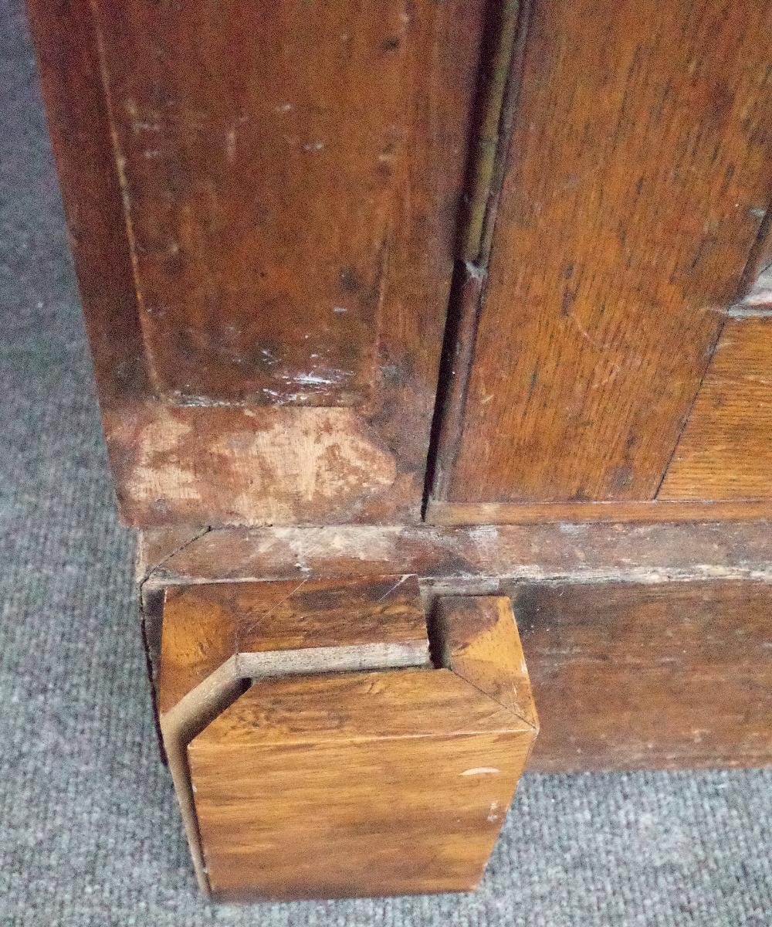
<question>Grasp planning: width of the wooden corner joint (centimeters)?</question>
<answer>Roughly 12.0 cm.</answer>
